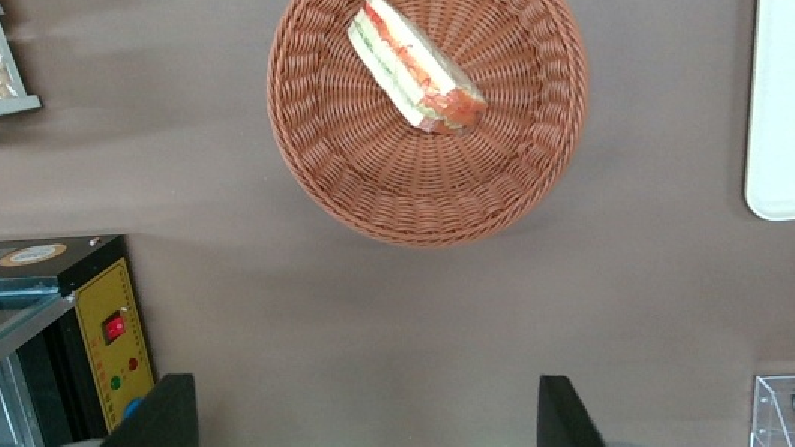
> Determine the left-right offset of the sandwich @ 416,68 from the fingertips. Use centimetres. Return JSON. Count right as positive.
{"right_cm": 1.5}
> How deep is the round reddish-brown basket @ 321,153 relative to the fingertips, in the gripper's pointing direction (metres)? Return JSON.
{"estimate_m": 0.431}
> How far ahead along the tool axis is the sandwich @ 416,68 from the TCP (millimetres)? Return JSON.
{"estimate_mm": 332}
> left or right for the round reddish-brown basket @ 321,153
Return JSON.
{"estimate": "left"}
